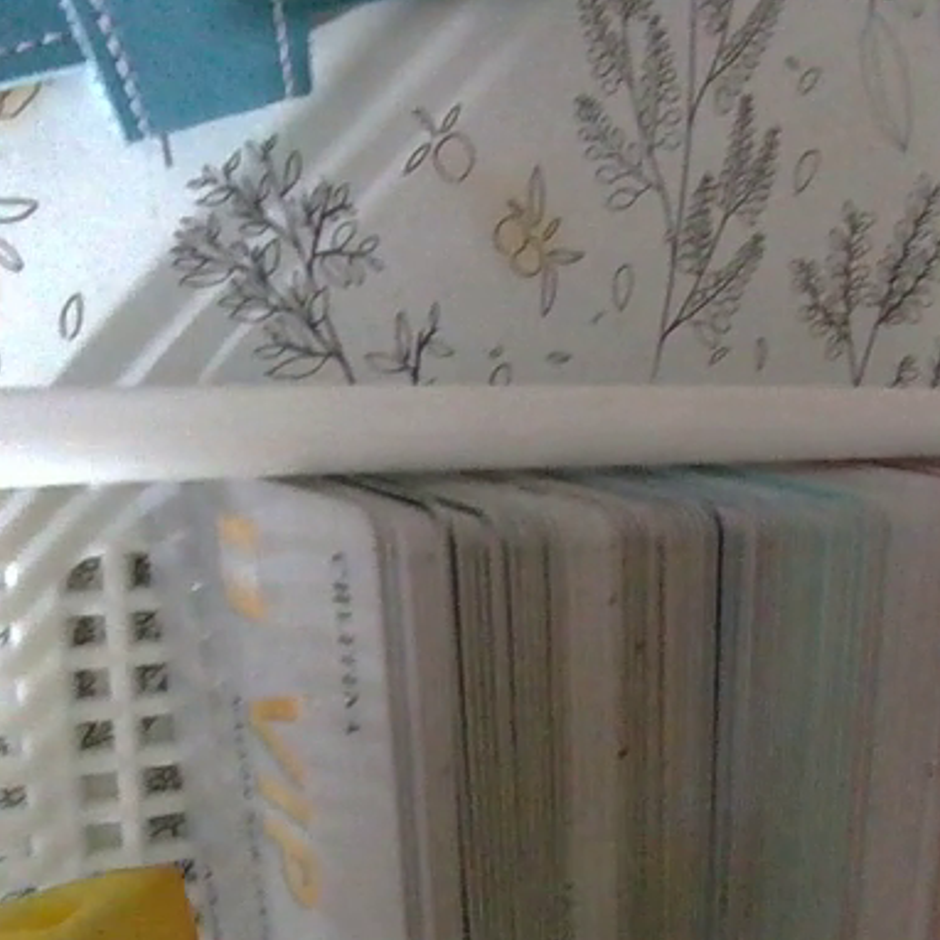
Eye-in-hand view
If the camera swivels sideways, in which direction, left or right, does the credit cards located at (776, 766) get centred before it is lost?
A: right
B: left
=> A
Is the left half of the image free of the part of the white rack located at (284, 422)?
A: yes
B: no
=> B
